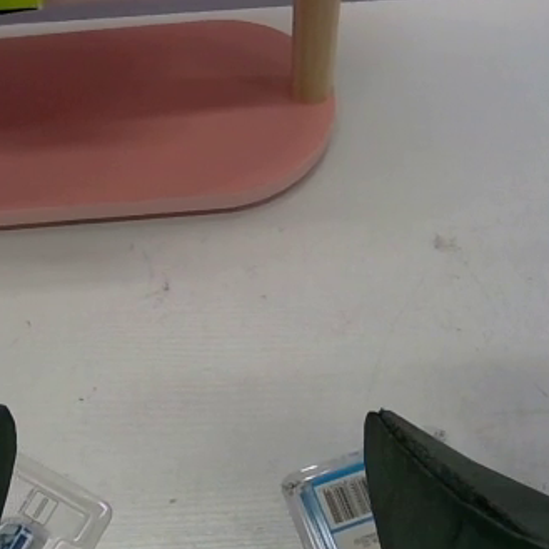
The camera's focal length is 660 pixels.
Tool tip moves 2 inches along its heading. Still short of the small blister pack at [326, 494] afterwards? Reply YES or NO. YES
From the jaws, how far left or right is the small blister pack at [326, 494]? The horizontal offset in the image from the tool tip to the small blister pack at [326, 494] is 69 millimetres right.
